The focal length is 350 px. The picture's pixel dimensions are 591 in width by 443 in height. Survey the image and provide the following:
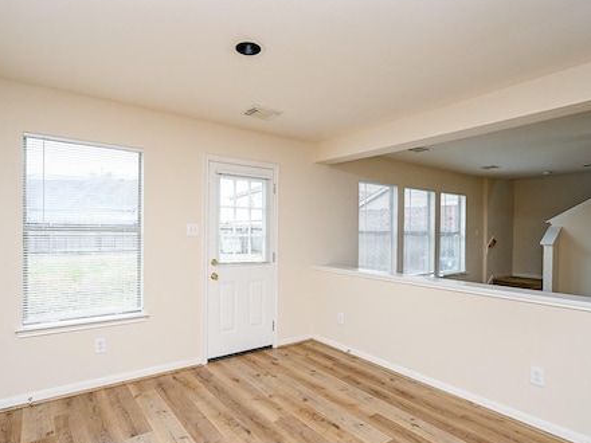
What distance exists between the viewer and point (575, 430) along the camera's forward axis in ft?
7.85

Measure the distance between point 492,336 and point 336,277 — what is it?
5.70 feet

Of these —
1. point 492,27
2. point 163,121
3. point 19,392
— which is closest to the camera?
point 492,27

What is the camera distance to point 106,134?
2.96 meters

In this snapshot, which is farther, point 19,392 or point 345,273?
point 345,273

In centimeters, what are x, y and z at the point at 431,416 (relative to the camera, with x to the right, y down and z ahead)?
(101, 146, 263)

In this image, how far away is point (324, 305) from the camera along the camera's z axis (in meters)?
4.31

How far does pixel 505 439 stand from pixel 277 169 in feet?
10.3

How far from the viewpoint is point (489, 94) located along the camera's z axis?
9.43ft

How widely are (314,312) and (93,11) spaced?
3711 millimetres

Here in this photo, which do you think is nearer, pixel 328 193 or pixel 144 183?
pixel 144 183

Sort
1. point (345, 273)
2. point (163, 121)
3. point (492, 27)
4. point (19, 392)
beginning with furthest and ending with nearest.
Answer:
point (345, 273), point (163, 121), point (19, 392), point (492, 27)

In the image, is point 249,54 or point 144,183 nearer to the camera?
point 249,54

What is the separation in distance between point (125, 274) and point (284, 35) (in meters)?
2.38

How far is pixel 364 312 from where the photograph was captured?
3.83m

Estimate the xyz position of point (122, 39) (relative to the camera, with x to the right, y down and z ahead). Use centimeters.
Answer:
(-103, -107, 204)

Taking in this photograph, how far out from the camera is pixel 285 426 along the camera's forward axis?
2.40m

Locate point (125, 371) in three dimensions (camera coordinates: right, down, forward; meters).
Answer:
(-1.54, 1.36, 3.01)

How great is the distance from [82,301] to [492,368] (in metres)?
3.40

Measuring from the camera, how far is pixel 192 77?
255 cm

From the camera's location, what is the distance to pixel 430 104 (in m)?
3.12

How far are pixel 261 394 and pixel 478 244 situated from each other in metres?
5.90

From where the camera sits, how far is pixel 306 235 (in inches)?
173
